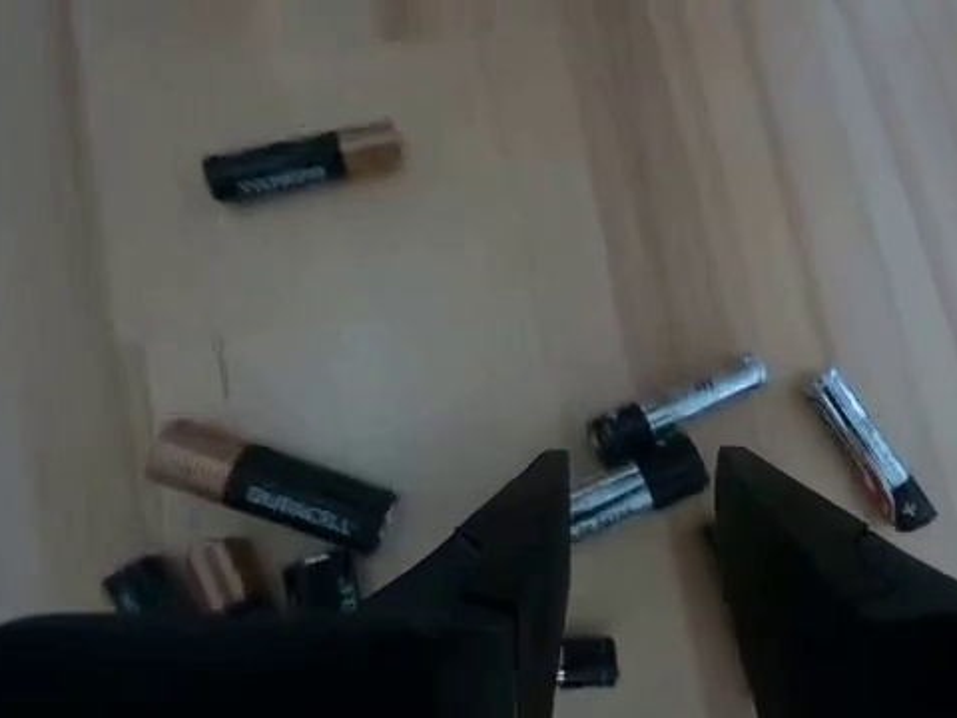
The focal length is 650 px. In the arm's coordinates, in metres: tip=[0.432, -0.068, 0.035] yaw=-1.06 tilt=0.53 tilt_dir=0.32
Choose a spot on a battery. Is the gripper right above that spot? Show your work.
Battery: at (625, 431)
Going straight down, the gripper lands at: (593, 472)
Offset right in the image ≈ 0.007 m
Offset up in the image ≈ 0.009 m
Image right, in the arm's axes = (cos(yaw), sin(yaw)) = (cos(-1.06), sin(-1.06)) = (0.489, -0.872)
Image up, in the arm's axes = (-sin(yaw), cos(yaw)) = (0.872, 0.489)
Move = offset right * image right + offset up * image up = 0.007 * (0.489, -0.872) + 0.009 * (0.872, 0.489) = (0.011, -0.002) m
New position = tip + move = (0.432, -0.068) + (0.011, -0.002) = (0.443, -0.070) m
Distance to move = sqrt(0.011^2 + (-0.002)^2) = 0.011 m
Lined up (within 0.02 m)? 0.011 < 0.02, so yes
